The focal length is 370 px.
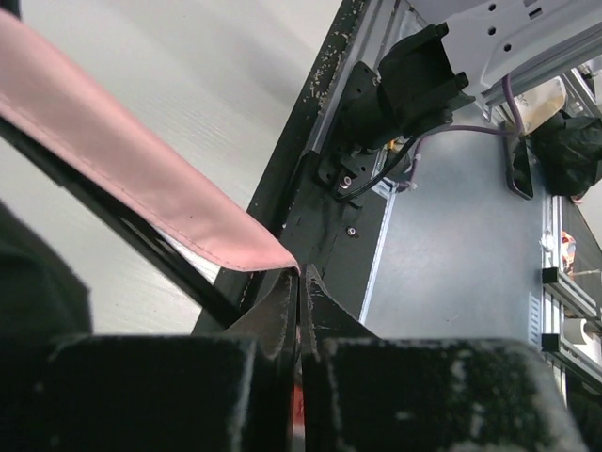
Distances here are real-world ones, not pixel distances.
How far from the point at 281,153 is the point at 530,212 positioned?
535 mm

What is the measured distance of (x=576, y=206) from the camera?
3.102 meters

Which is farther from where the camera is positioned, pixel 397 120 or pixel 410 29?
pixel 410 29

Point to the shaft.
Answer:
[132, 241]

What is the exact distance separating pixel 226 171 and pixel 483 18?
0.251 meters

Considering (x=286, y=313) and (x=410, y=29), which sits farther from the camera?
(x=410, y=29)

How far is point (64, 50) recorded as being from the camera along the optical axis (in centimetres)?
28.5

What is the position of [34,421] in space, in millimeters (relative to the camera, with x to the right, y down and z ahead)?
(-22, 16, 30)

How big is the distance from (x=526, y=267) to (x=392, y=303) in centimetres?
34.3

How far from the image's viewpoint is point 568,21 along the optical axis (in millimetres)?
264

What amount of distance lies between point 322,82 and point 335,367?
45.7cm

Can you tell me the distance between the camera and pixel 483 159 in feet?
2.034

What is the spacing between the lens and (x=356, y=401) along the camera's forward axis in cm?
3.1

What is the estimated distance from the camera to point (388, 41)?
54.3 cm

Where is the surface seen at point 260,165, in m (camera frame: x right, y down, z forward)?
(-0.044, -0.059, 0.365)

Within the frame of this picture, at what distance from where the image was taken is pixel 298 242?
362 mm

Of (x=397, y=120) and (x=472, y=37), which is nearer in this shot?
(x=472, y=37)

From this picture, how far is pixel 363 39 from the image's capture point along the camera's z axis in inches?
20.14
